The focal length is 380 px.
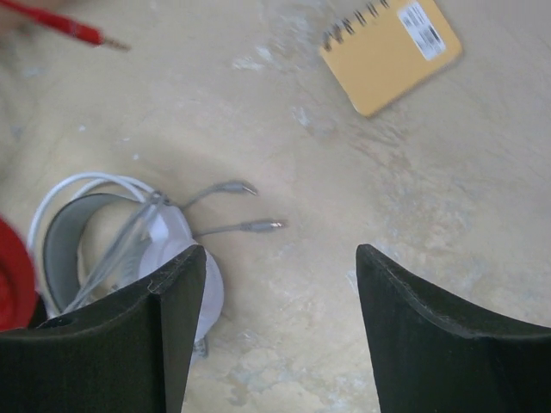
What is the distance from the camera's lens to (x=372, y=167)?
1.181ft

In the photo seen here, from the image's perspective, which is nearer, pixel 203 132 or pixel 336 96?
pixel 336 96

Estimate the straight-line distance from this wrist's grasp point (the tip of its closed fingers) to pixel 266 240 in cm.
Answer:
23.8

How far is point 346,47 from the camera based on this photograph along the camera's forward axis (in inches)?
13.61

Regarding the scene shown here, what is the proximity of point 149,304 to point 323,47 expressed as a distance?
322mm

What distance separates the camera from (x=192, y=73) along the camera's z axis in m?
0.387

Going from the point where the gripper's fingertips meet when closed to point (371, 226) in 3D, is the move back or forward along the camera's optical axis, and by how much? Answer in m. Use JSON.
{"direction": "forward", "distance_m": 0.216}

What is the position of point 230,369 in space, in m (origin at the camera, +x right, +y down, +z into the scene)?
(-0.049, 0.179, 0.407)

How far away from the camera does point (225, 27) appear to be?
0.376m

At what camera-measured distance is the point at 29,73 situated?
0.423 m

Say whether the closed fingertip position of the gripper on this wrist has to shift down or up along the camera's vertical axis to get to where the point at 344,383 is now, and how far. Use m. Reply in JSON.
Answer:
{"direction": "down", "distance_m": 0.167}

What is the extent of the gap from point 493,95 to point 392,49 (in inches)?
4.00

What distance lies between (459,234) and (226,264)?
23.4 cm

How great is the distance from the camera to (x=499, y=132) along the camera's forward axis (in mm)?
335

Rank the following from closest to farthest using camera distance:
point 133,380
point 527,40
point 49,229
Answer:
point 133,380, point 527,40, point 49,229

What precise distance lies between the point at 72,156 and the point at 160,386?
0.396 metres

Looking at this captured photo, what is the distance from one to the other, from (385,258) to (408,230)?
0.252 meters

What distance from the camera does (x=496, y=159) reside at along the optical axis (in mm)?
338

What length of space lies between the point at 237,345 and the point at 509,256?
0.942 feet

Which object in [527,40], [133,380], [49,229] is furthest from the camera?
[49,229]

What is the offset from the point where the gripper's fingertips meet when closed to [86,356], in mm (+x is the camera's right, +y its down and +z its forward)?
(-32, 6, -90)

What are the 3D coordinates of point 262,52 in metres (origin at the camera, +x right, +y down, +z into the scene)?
(-0.013, -0.152, 0.371)

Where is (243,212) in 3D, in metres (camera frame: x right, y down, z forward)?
(-0.033, 0.006, 0.389)

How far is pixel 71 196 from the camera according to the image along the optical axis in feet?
1.403

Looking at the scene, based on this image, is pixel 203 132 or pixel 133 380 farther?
pixel 203 132

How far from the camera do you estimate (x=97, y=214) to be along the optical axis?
1.386 ft
